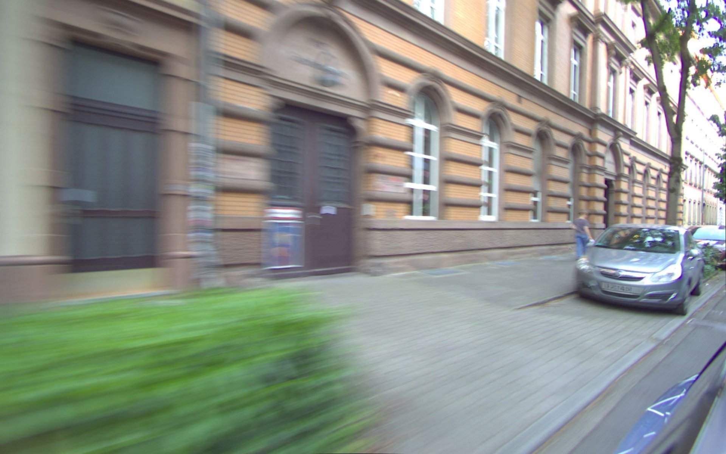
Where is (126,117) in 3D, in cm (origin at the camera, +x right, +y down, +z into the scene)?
(-329, -144, 534)

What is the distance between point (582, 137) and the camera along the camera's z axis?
15694 mm

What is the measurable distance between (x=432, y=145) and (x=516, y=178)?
3.70 meters

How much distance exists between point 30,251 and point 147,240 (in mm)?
1306

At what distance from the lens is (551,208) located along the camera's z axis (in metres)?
14.0

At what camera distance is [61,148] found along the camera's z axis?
4.85 metres

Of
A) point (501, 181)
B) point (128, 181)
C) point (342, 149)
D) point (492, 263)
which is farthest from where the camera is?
point (501, 181)

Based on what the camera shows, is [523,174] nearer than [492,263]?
No

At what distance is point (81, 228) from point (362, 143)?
5.26 meters

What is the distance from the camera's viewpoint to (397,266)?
8550mm

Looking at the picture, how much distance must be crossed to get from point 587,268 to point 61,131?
8.56 metres

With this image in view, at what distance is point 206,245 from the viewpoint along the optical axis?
5.83 meters

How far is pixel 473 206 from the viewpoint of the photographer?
10625mm

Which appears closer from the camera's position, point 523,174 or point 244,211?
point 244,211

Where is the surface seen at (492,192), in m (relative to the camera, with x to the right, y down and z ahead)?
(4.27, -0.92, 11.96)

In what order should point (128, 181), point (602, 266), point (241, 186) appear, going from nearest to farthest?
point (128, 181) → point (241, 186) → point (602, 266)

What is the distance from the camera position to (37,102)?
4530 mm

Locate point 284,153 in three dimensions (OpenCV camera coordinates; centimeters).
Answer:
(-144, -130, 732)

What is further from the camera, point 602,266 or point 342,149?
point 342,149

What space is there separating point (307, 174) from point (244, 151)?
5.54ft

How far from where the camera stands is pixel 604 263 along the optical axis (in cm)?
665

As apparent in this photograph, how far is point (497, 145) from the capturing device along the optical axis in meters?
12.1

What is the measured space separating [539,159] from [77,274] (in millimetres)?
13262
